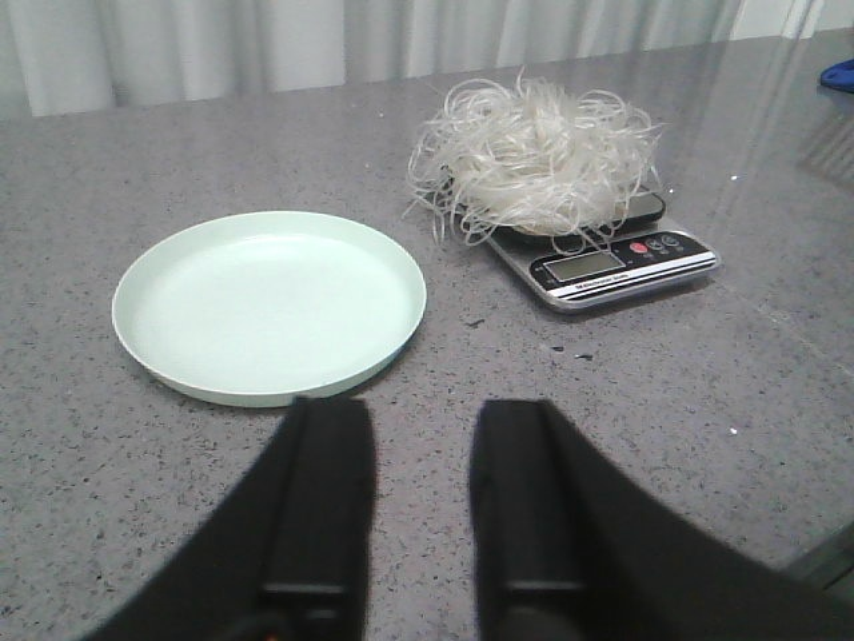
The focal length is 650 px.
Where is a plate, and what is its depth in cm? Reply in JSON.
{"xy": [259, 307], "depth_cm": 41.0}
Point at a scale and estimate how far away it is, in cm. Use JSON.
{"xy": [650, 257], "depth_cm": 45.7}
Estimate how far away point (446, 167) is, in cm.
48.5
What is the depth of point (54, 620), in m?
0.253
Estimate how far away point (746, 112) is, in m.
0.775
